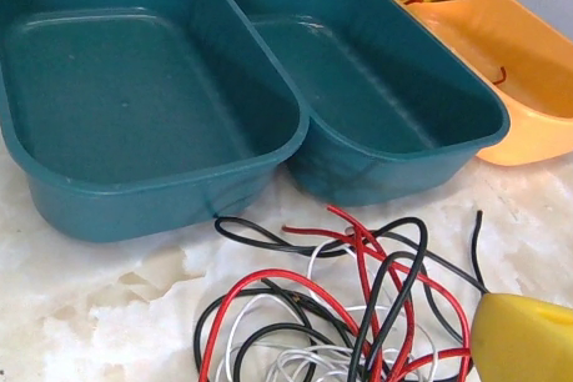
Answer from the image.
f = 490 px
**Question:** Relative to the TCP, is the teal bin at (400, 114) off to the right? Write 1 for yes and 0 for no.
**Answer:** 1

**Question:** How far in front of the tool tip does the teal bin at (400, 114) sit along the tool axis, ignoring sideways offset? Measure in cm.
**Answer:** About 31.3 cm.

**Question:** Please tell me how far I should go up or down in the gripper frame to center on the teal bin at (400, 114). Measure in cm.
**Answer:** Down by 9.3 cm.

